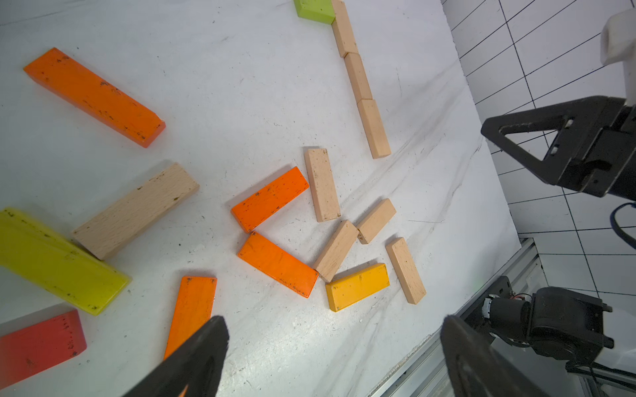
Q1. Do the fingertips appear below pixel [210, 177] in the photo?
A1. Yes.

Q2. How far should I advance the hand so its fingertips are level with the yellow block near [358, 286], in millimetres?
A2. I'd say 144 millimetres.

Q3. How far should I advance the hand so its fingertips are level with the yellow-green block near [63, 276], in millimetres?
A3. I'd say 58 millimetres.

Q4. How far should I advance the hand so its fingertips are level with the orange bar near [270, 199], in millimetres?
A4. I'd say 159 millimetres.

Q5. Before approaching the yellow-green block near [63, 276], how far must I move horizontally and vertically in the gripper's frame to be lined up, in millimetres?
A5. You'd move 192 millimetres left and 32 millimetres down.

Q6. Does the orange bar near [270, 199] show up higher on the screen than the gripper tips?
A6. Yes.

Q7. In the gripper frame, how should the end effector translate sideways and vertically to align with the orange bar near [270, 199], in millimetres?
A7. Move 62 millimetres left and 24 millimetres down.

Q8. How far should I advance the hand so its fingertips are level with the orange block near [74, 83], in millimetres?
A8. I'd say 142 millimetres.

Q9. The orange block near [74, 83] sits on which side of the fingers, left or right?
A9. It's left for the orange block near [74, 83].

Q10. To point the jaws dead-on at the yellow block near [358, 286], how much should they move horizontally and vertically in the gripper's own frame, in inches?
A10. It's 1.6 inches right and 5.2 inches down.

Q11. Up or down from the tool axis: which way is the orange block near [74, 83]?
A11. It's up in the gripper's frame.

